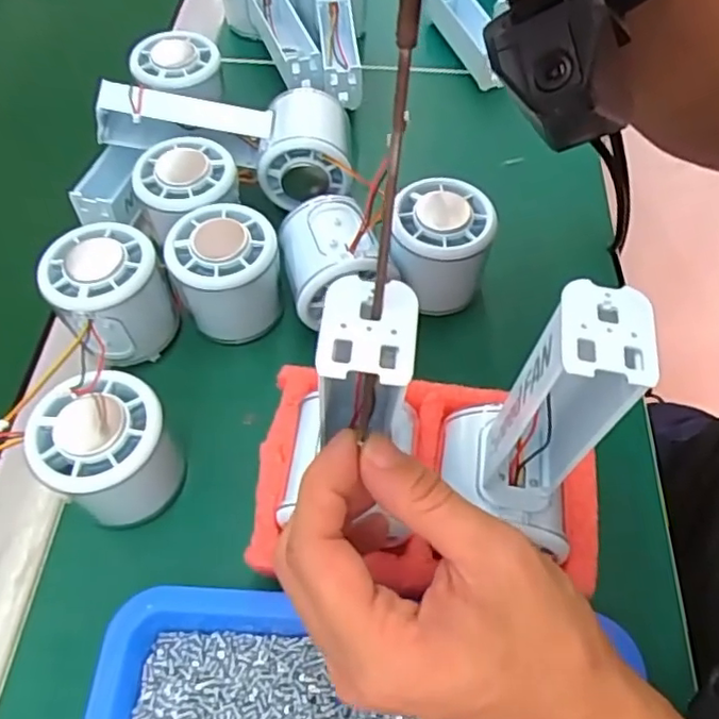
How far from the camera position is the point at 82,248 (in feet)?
1.08

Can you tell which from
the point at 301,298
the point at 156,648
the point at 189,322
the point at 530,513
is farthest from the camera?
the point at 189,322

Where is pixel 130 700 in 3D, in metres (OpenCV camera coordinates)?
(-0.093, 0.138, 0.259)

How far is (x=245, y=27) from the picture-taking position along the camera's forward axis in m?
0.53

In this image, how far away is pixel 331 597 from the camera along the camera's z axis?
17.7 cm

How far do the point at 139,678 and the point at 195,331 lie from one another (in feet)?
0.59

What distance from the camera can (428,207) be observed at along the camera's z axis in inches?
13.43

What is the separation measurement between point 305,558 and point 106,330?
0.20m

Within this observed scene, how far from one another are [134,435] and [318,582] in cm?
13.2

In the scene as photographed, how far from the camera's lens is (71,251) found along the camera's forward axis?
0.33 m

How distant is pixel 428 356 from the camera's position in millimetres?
358

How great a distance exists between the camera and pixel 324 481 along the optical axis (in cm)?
19.2

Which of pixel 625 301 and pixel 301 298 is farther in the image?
pixel 301 298

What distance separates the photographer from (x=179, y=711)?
0.26 meters

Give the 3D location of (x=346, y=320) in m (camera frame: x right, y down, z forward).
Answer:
(-0.004, -0.011, 0.175)

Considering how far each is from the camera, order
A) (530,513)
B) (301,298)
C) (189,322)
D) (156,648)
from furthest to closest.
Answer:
(189,322), (301,298), (156,648), (530,513)

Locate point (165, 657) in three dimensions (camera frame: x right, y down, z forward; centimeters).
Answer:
(-8.2, 12.5, 26.9)

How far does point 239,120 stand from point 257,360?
0.517 feet

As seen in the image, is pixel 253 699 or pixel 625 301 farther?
pixel 253 699

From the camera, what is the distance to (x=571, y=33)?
0.18 metres

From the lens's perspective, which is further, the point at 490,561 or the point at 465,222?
the point at 465,222

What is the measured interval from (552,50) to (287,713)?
259 millimetres
